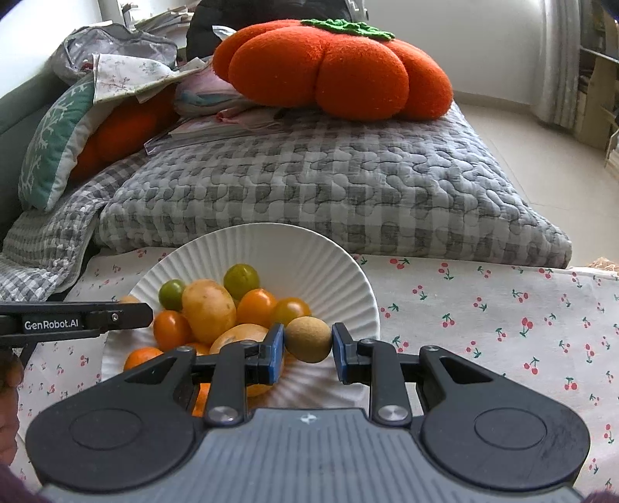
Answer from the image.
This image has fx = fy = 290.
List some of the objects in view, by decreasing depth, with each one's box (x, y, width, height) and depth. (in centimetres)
1. orange pumpkin cushion: [69, 85, 110, 98]; 43.0 cm
2. orange pumpkin cushion: [212, 20, 241, 101]; 26.4 cm
3. gray quilted cushion: [97, 104, 474, 163]; 23.5 cm
4. white plate: [102, 223, 278, 185]; 23.3 cm
5. green tomato: [224, 263, 36, 38]; 21.4 cm
6. green tomato: [158, 279, 27, 32]; 21.1 cm
7. orange tomato: [237, 288, 40, 40]; 19.8 cm
8. orange tomato: [153, 310, 40, 41]; 19.1 cm
9. orange tomato: [185, 342, 25, 14]; 18.6 cm
10. orange tomato: [272, 298, 39, 28]; 18.4 cm
11. yellow potato: [210, 323, 62, 74]; 17.2 cm
12. orange tomato: [123, 347, 40, 24]; 16.1 cm

